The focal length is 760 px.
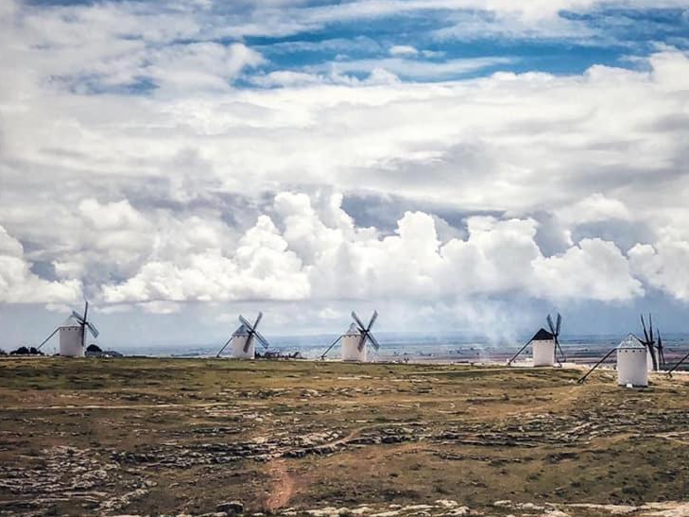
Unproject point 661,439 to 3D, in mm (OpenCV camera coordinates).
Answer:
(31922, 18254, 74864)

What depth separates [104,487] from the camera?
57.8m

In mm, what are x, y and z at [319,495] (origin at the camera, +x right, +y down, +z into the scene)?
(-1840, 17917, 56785)

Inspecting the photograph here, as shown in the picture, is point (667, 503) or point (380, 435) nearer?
point (667, 503)

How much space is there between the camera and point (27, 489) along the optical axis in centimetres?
5613

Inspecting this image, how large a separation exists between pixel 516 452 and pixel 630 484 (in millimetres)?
11737

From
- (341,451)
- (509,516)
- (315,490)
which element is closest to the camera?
(509,516)

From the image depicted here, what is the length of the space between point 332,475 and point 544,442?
2460 centimetres

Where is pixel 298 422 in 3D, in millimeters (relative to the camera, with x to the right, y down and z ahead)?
(-4697, 16712, 76954)

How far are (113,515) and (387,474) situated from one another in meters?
21.5

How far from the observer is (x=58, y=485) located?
5732 centimetres

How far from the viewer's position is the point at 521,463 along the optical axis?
218 feet

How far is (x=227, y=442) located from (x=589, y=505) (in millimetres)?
32473

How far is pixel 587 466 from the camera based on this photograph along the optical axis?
215 ft

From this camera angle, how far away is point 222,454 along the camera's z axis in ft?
217

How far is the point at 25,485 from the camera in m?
56.7

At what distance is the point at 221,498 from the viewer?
55826 millimetres

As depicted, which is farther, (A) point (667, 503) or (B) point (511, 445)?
(B) point (511, 445)

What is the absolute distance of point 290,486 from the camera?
193ft

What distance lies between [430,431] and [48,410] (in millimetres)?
38579

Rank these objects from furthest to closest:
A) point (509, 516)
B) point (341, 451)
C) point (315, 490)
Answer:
point (341, 451)
point (315, 490)
point (509, 516)

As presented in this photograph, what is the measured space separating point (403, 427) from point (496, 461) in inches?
487

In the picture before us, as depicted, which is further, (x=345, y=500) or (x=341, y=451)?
(x=341, y=451)
